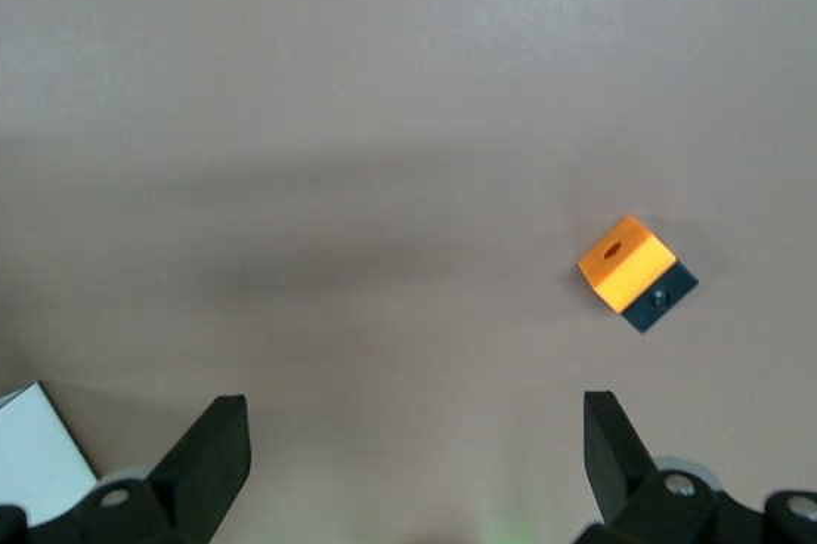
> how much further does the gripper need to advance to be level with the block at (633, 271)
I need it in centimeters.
approx. 33.7 cm
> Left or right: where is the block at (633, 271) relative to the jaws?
right
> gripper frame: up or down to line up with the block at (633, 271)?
down
